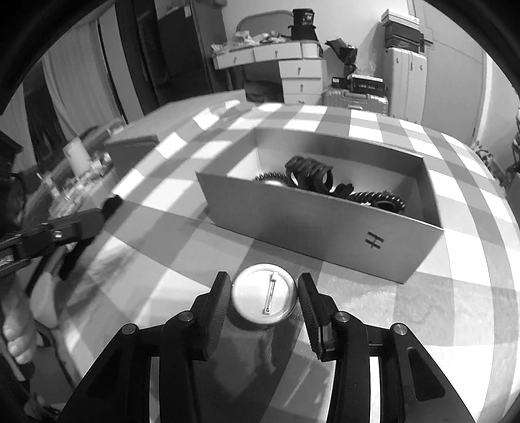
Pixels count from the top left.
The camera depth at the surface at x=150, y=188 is 0.279 metres.
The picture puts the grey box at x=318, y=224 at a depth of 0.129 metres.
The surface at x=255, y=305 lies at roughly 0.112 metres from the camera.
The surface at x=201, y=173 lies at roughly 0.149 metres from the camera.
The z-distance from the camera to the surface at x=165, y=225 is 0.213 metres.
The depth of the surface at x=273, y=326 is 0.126 metres.
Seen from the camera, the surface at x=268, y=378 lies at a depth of 0.101 metres.
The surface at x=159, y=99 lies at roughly 1.852 metres from the camera.
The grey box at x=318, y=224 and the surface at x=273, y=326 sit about 0.076 metres from each other.
